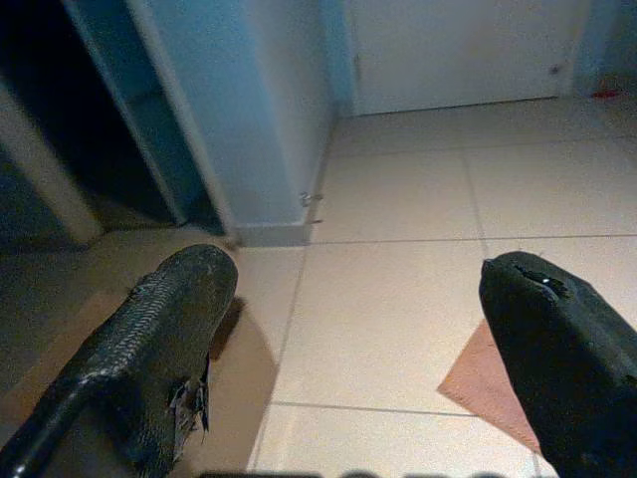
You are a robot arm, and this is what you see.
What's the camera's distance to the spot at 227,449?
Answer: 0.764 metres
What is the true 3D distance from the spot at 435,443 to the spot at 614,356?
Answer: 0.870 metres
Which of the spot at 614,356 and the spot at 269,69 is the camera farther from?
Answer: the spot at 269,69
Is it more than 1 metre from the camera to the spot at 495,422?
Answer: no
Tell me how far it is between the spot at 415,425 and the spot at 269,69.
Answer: 0.865 metres
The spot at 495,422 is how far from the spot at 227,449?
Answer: 0.536 metres
